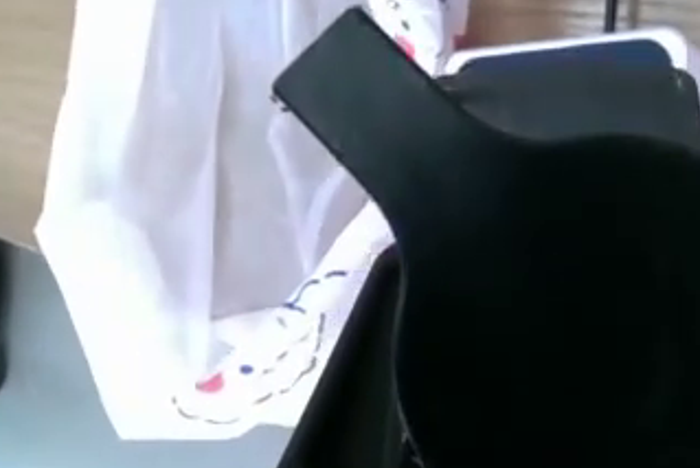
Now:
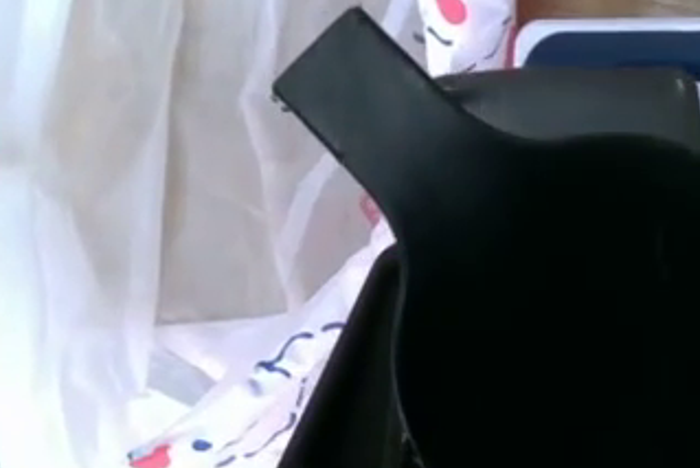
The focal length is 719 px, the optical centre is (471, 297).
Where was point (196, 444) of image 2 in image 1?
[242, 369]
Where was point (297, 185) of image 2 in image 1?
[313, 194]
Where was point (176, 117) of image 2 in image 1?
[222, 156]
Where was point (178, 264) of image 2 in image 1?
[227, 270]
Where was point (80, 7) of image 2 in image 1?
[148, 77]
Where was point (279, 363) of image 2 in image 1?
[296, 304]
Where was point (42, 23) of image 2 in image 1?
[122, 91]
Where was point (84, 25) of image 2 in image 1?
[152, 90]
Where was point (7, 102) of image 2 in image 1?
[98, 150]
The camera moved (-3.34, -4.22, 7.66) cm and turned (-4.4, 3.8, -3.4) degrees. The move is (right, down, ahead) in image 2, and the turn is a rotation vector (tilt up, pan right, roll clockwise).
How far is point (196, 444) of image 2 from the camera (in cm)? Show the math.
Same point in image 1: (242, 369)
Lens distortion: small
Corrected for the turn = (242, 369) rotated by (4.4, -3.8, 3.4) degrees = (187, 299)
Disparity in y = 299 − 444 = -145 px
Pixels from centre = 299 − 297 = 2 px
Depth = (focal length × move down − pixels from centre × move ahead) ÷ disparity = (719 × (-4.22) − 2 × 7.66) ÷ (-145) = (-3034.18 − 15.32) ÷ (-145) = -3049.5 ÷ (-145) = 21.0 cm
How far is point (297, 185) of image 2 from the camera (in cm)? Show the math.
Same point in image 1: (313, 194)
Lens distortion: small
Corrected for the turn = (313, 194) rotated by (4.4, -3.8, 3.4) degrees = (268, 124)
Disparity in y = 124 − 185 = -61 px
Pixels from centre = 124 − 297 = -173 px
Depth = (focal length × move down − pixels from centre × move ahead) ÷ disparity = (719 × (-4.22) − (-173) × 7.66) ÷ (-61) = (-3034.18 − (-1325.18)) ÷ (-61) = -1709 ÷ (-61) = 28.0 cm
